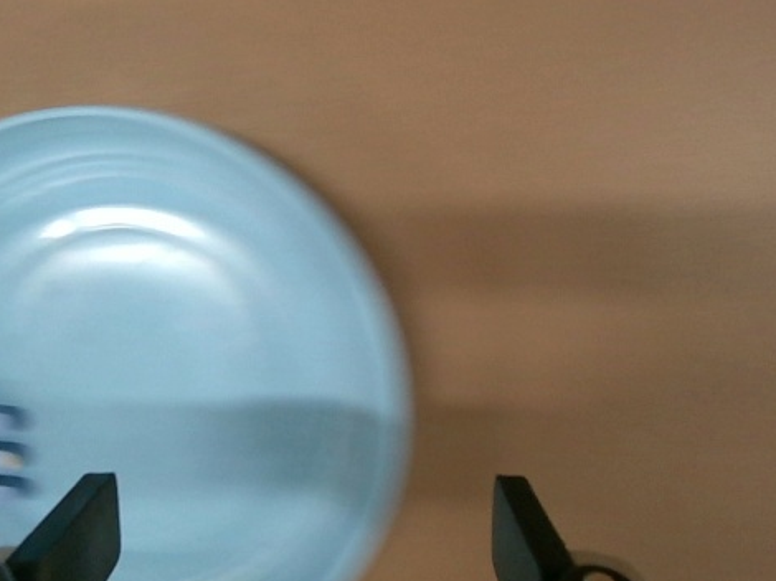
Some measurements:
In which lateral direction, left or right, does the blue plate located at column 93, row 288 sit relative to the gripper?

left

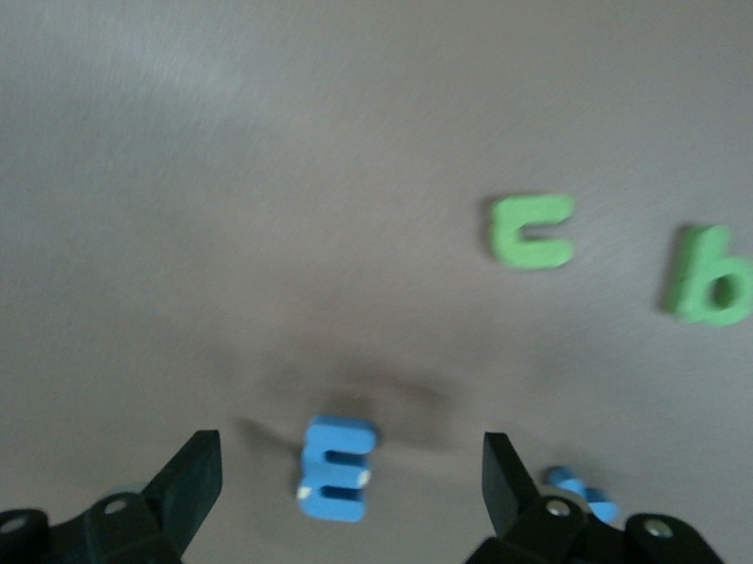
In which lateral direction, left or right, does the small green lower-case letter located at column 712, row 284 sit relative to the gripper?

right

